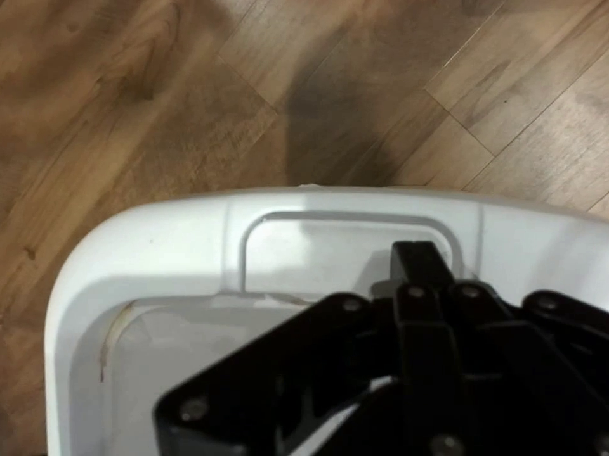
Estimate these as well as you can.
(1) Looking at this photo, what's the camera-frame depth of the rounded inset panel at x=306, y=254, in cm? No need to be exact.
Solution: About 19 centimetres.
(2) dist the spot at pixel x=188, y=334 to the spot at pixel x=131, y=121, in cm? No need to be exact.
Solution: They're about 76 centimetres apart.
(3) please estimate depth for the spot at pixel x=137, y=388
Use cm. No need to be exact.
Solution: It's roughly 22 centimetres from the lens.
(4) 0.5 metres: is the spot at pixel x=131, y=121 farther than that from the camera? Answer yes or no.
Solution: yes
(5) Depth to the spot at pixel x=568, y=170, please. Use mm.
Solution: It's roughly 665 millimetres from the lens.
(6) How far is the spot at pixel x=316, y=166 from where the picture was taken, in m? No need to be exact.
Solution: 0.78 metres from the camera.
